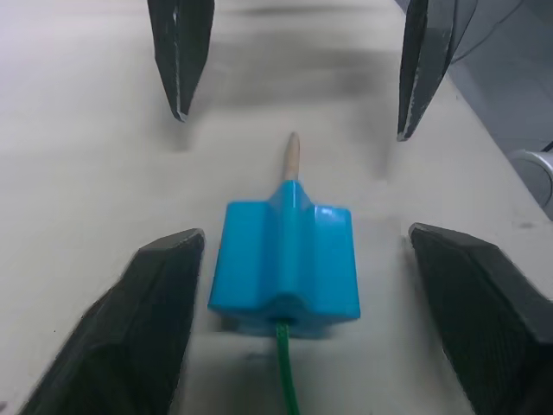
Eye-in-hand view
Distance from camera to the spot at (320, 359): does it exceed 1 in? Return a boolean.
true
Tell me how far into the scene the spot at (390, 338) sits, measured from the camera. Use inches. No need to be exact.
approx. 3 in
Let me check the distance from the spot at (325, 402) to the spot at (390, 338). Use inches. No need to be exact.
approx. 1 in
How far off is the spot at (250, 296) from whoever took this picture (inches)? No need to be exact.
approx. 3 in
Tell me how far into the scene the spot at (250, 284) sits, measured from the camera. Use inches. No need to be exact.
approx. 3 in
